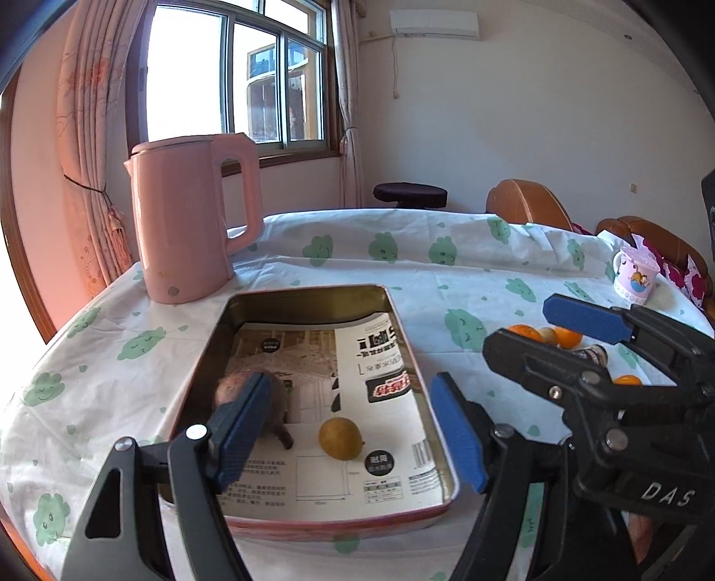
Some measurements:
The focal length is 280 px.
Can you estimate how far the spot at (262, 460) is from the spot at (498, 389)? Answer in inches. Around 7.5in
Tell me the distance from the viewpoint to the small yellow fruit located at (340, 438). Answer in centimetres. Around 15.3cm
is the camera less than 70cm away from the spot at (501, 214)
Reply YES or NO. NO
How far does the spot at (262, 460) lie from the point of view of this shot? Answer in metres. Around 0.154m
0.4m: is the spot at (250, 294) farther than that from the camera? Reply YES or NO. NO
